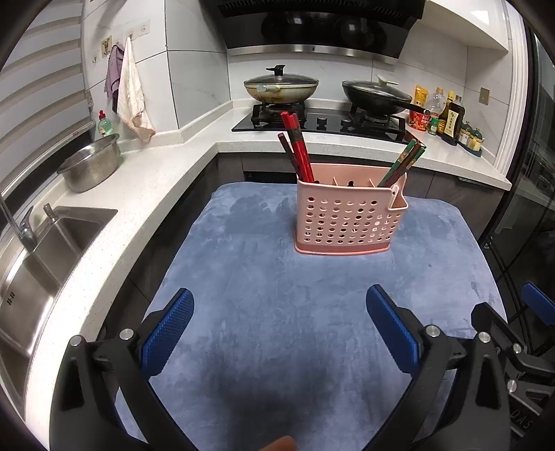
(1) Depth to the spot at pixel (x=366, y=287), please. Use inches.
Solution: 12.5 in
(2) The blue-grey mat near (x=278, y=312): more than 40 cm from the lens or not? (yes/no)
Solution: no
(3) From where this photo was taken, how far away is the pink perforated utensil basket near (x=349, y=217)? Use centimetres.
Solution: 31.0 cm
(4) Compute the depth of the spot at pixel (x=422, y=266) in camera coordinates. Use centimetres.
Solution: 33.6 cm
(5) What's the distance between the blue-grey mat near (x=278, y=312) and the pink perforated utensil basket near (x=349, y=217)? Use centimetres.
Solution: 17.7 cm
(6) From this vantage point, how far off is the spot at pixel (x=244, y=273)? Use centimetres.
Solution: 34.8 cm
